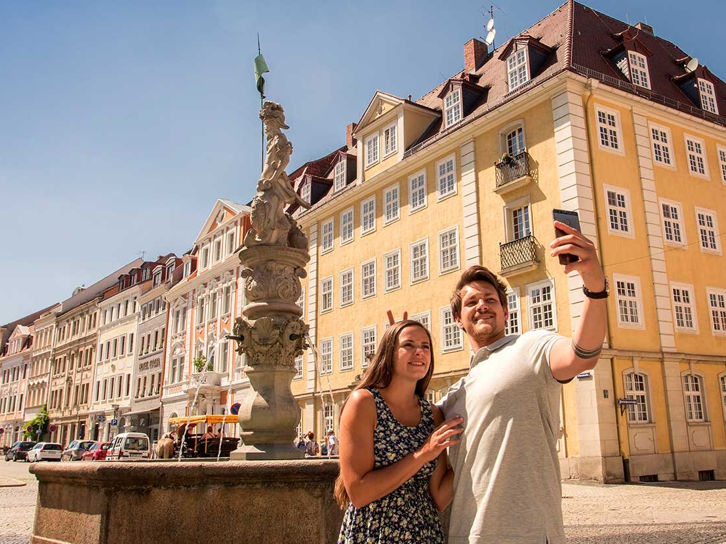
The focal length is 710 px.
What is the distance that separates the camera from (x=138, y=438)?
3031 cm

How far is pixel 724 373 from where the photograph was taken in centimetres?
2244

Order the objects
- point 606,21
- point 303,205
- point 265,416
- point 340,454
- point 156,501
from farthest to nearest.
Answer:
1. point 606,21
2. point 303,205
3. point 265,416
4. point 156,501
5. point 340,454

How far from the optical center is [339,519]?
5.97 metres

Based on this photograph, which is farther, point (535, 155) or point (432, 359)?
point (535, 155)

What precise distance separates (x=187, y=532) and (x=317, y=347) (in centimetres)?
2734

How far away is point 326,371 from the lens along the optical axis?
32.0 m

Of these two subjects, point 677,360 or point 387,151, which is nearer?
point 677,360

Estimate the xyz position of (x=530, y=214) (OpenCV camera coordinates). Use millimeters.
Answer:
(5437, -1862, 23212)

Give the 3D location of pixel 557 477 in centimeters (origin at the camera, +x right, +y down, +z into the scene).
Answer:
(71, 75, 260)

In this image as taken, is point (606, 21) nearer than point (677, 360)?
No

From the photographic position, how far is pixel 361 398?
2.75m

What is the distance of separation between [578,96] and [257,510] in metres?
20.0

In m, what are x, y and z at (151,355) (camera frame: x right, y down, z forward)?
(-14.47, 5.72, 48.20)

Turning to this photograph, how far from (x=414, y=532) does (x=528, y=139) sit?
22385mm

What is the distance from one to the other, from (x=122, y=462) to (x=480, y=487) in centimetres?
382

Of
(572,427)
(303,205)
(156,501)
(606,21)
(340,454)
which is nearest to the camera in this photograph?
(340,454)

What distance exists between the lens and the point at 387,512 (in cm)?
281

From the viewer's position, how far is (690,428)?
21143 millimetres

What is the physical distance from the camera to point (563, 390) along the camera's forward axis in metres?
21.2

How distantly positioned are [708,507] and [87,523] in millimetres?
11573

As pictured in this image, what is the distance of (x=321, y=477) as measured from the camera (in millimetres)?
5731

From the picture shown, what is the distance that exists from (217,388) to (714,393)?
2552 centimetres
